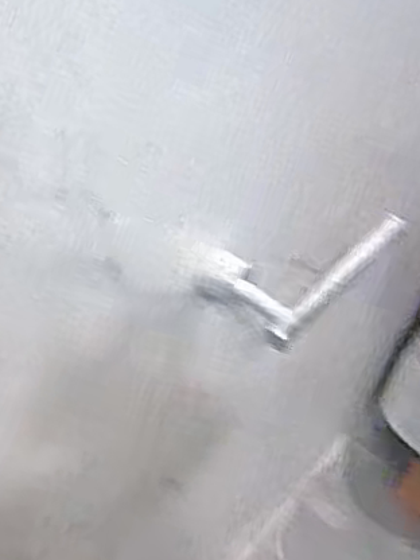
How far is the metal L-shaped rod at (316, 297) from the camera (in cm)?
63.3
